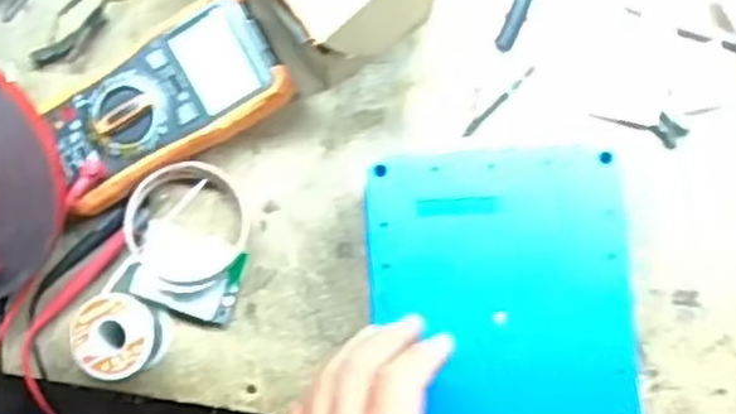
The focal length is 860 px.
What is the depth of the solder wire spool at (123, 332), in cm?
57.2
